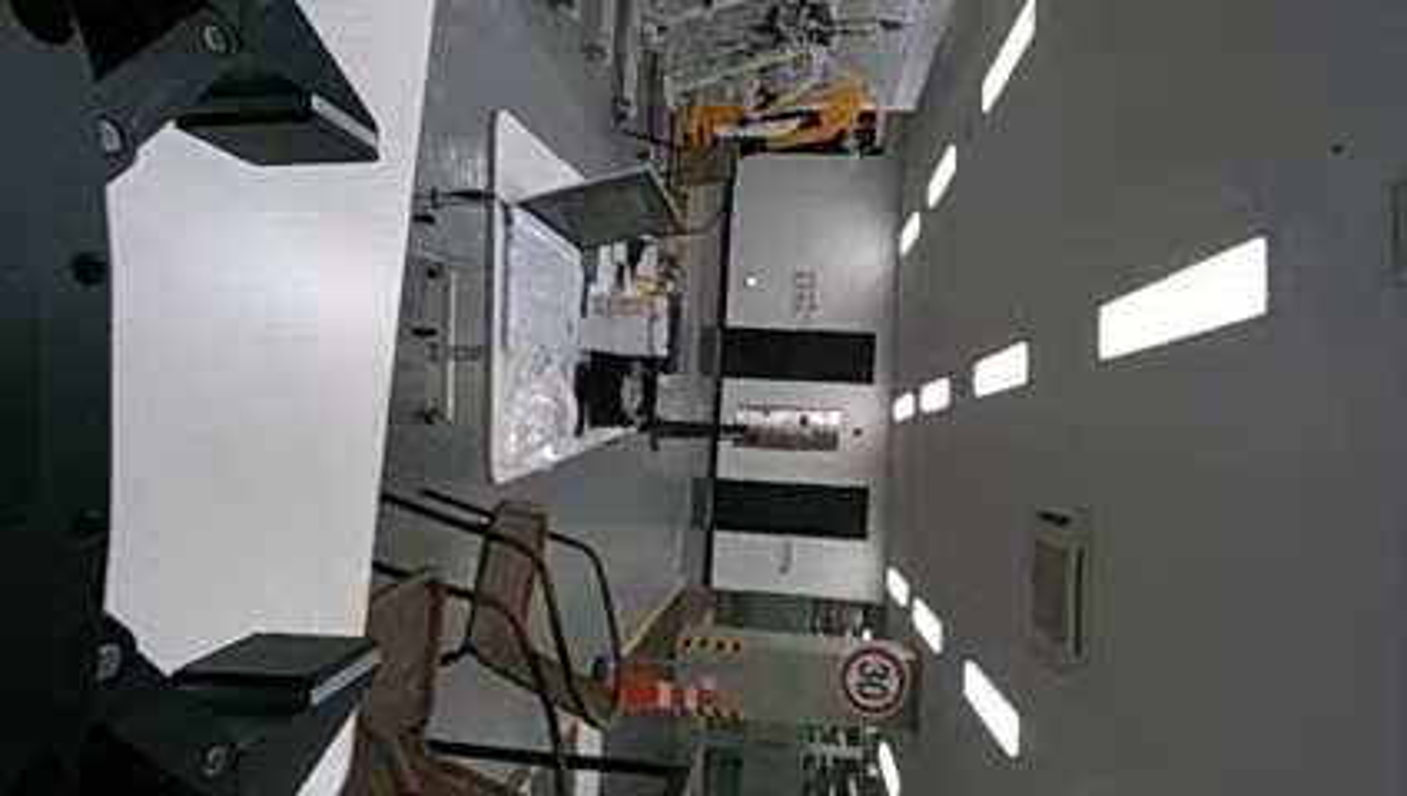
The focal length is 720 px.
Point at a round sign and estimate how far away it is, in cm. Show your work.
Location: (871, 671)
Edge pixels: (874, 648), (874, 718)
Size in pixels = 718 - 648 = 70 px
Physical size ~ 44.0 cm
Distance from the camera = focal length * physical size / size in pixels = 720 * 44.0 / 70 = 452.6 cm
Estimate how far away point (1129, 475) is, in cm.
322.5
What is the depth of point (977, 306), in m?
6.13
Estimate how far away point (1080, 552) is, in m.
3.70
